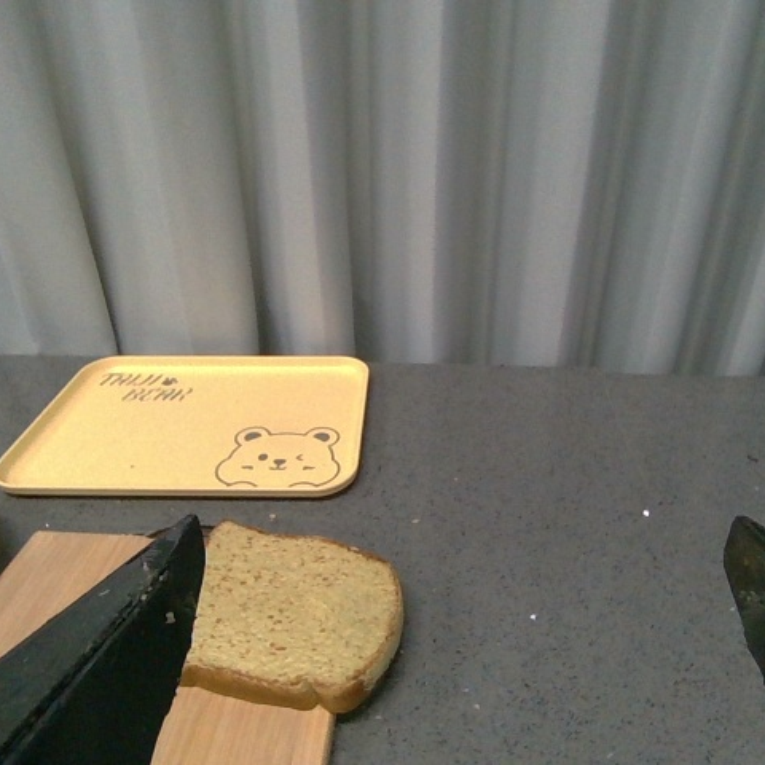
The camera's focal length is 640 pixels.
Question: Tell me the sideways distance I'd have to cover to line up with the bamboo cutting board at (209, 729). In meters, please. Round it. Leave out the unit. Use signs: + is right.
Answer: -0.11

Question: With 0.062m more along my pointing direction, would I still be short of the bamboo cutting board at (209, 729)?
Answer: yep

Question: How far do you have to raise or lower the gripper, in its own frame, to point straight at the bamboo cutting board at (209, 729), in meters? Round it. Leave out the unit. Use signs: + is down.
Answer: 0.26

